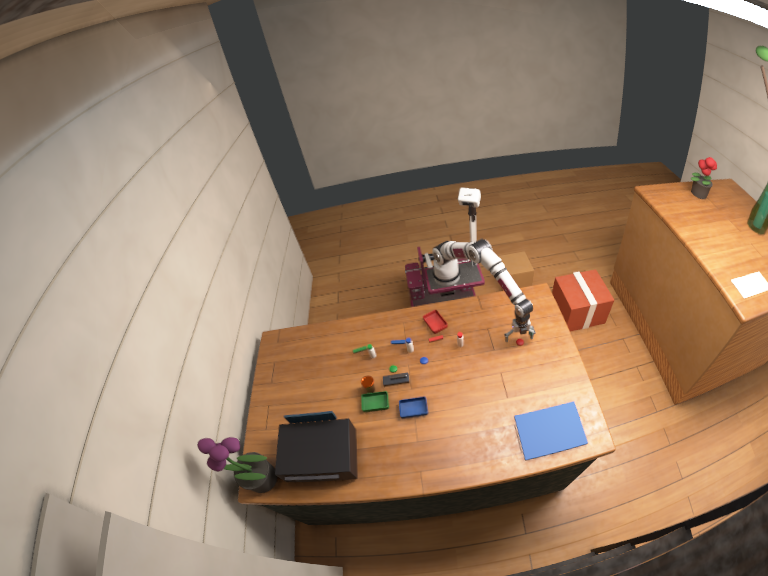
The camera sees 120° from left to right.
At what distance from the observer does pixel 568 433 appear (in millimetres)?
1395

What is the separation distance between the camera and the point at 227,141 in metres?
2.18

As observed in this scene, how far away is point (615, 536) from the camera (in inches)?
63.21

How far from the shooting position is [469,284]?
217.6 centimetres

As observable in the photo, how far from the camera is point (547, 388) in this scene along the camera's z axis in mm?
1583

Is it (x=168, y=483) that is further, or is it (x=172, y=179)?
(x=172, y=179)

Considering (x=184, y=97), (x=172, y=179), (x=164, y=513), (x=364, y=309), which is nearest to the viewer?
(x=164, y=513)

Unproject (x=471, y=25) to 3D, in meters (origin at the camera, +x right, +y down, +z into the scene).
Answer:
(1.063, -3.188, 3.586)

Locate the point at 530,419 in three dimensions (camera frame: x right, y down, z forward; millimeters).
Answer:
(657, 590, 1488)

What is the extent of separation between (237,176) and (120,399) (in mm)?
1730

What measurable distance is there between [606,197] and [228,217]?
415.8 cm

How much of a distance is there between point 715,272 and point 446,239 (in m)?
2.65

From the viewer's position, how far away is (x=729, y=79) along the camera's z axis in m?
1.99

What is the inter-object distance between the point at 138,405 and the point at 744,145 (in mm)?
4830

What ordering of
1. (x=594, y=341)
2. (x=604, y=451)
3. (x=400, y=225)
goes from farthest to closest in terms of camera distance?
1. (x=400, y=225)
2. (x=594, y=341)
3. (x=604, y=451)

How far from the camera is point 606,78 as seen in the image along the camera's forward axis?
13.019 ft

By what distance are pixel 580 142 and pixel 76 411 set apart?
6126mm

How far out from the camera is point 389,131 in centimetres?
460.7

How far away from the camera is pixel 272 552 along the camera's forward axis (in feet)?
5.56

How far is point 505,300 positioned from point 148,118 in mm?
2087

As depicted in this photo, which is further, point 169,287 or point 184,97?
point 184,97

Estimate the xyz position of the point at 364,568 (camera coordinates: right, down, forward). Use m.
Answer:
(-0.122, 1.751, 1.828)

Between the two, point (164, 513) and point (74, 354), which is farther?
point (164, 513)
